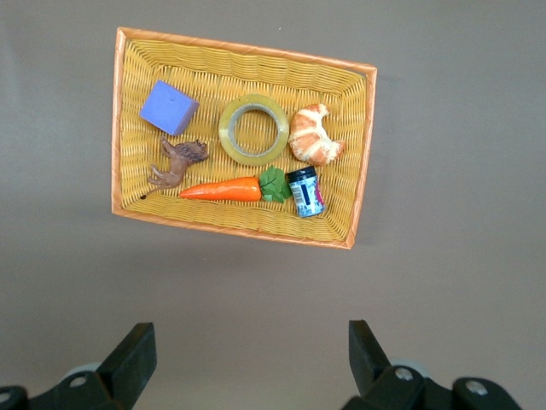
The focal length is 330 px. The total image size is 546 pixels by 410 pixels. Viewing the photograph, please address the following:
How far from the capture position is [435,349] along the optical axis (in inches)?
24.67

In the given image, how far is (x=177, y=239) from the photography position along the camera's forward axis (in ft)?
1.96

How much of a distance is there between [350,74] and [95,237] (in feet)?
1.71

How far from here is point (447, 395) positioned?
10.0 cm

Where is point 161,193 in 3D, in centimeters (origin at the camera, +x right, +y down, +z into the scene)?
(-19.8, -2.3, 57.7)

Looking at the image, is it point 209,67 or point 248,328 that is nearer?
point 209,67

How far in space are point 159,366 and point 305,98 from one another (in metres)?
0.57

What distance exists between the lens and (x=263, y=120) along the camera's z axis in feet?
1.86

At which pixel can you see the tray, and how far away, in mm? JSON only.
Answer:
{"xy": [248, 47], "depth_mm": 486}

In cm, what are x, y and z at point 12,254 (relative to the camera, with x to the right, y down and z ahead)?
(-48.3, 8.9, 60.1)

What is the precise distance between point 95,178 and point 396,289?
1.908 ft

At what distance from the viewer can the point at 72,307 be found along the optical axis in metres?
0.62

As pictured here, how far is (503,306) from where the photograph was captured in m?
0.61

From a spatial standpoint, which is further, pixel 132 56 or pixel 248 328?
pixel 248 328

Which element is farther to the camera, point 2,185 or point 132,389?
point 2,185

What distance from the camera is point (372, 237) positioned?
596 mm

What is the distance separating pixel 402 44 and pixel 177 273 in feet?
1.84

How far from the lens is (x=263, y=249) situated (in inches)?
23.60
